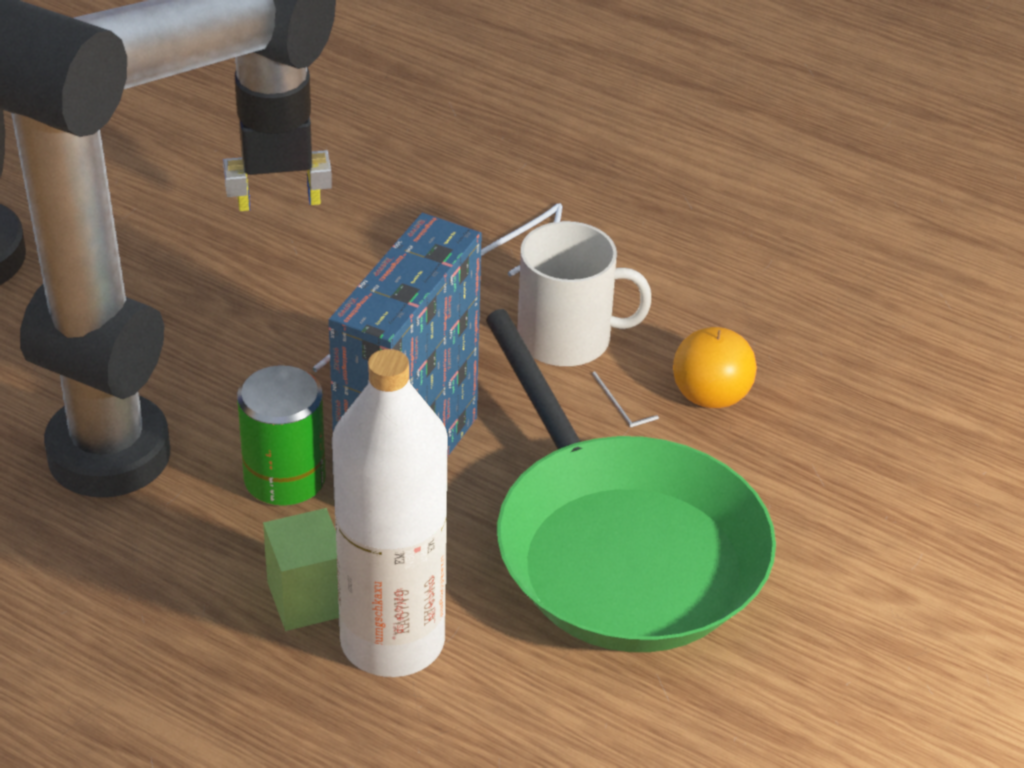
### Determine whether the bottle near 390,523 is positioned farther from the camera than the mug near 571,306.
no

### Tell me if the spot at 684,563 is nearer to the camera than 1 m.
no

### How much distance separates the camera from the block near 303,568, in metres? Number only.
1.73

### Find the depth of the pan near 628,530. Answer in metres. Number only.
1.86

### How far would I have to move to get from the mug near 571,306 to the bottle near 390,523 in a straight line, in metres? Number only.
0.43

